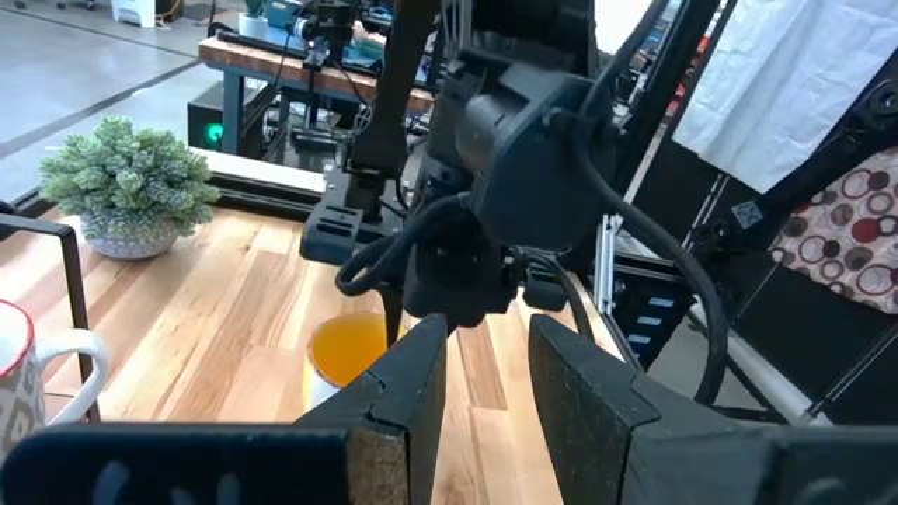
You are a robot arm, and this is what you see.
- Robot gripper question: is the white handle at <79, 341> within 30cm of the fingertips in a straight line? Yes or no?
- yes
- gripper close to the mug at <25, 355>: should it move right or left to line up?
- left
- Would the gripper fingertips undershoot the mug at <25, 355> given a forward move of 7cm? Yes or no?
- yes
